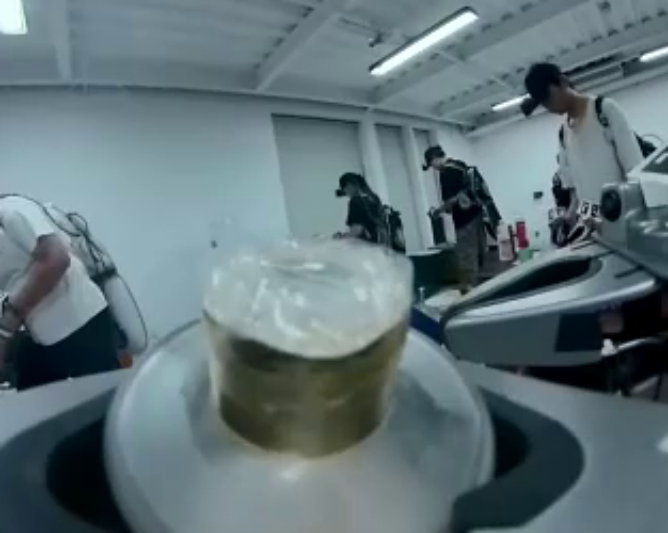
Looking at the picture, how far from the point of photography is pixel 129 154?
2.537m

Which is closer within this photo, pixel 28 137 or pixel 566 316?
pixel 566 316

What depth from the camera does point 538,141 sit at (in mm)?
5204

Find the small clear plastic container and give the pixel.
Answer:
(308,384)

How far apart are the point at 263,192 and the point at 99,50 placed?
87.88 inches

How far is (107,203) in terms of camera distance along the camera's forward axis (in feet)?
8.037

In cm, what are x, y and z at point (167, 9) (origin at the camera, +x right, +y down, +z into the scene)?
(-125.8, -195.4, 177.5)

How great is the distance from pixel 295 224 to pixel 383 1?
2.622 meters

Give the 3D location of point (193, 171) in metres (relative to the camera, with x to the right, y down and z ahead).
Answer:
(-1.427, -0.942, 2.959)

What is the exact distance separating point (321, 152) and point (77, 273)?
3651 millimetres

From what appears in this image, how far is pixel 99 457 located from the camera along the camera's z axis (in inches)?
2.53

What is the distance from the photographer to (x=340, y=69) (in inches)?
137.13

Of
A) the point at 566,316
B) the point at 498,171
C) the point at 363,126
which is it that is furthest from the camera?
the point at 498,171

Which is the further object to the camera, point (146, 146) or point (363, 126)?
point (363, 126)

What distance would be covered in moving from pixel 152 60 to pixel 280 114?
1.661 meters

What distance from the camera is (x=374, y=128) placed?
186.29 inches

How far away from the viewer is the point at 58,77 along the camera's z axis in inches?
74.82

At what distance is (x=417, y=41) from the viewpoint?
2.504 m
